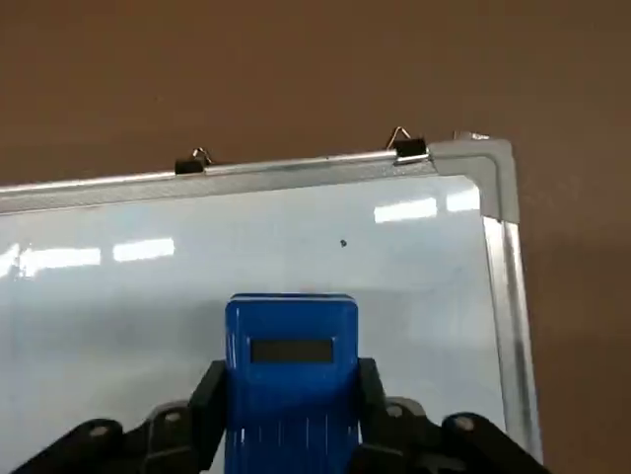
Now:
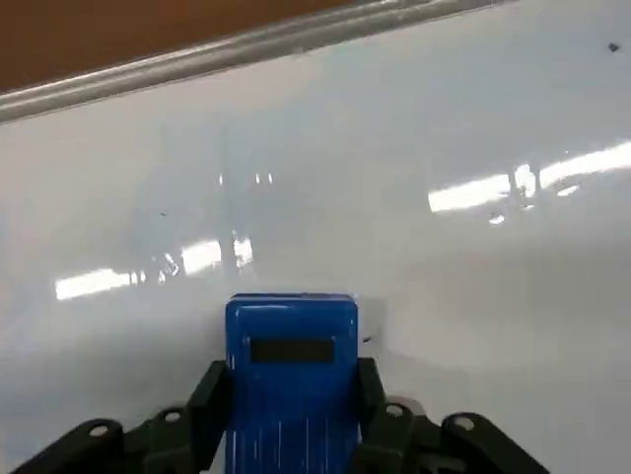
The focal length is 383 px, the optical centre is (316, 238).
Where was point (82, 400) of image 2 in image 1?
out of view
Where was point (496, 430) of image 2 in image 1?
on the gripper
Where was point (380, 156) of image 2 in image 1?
[151, 307]
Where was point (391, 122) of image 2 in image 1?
[164, 278]
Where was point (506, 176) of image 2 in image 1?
hidden
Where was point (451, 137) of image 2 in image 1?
[212, 298]
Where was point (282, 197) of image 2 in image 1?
[63, 333]
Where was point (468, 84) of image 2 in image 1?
[232, 252]
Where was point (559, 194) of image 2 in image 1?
hidden
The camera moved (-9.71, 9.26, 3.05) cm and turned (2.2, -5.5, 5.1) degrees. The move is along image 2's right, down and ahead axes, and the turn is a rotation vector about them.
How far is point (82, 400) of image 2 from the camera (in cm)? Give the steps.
Match in image 1: out of view, so can't triangulate
Depth by eye ≈ 19.4 cm
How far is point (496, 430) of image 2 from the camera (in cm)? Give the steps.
Match in image 1: it moves with the camera, so can't triangulate
Depth by eye ≈ 9.7 cm
